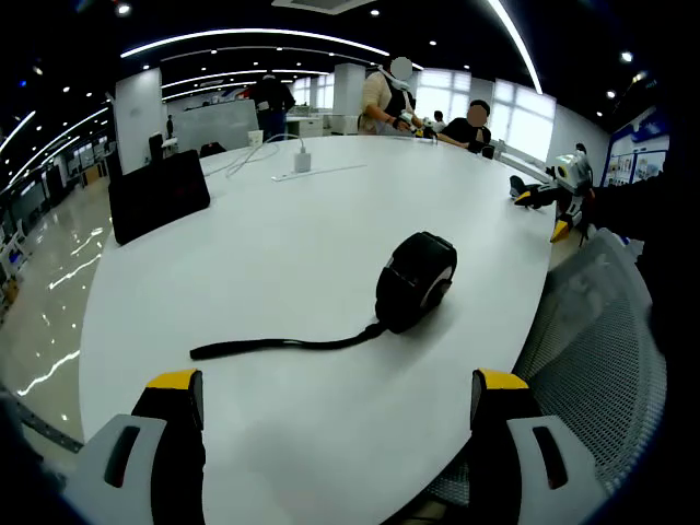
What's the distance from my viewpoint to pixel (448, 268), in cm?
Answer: Roughly 19.1 centimetres.
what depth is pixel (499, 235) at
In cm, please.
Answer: Approximately 40.5 centimetres.
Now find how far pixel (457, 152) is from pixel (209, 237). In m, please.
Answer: About 1.575 metres, straight-line.
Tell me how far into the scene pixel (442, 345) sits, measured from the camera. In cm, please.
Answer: It's about 21.0 centimetres away.
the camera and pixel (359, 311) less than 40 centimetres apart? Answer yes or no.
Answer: yes
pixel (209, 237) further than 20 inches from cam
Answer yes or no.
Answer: no
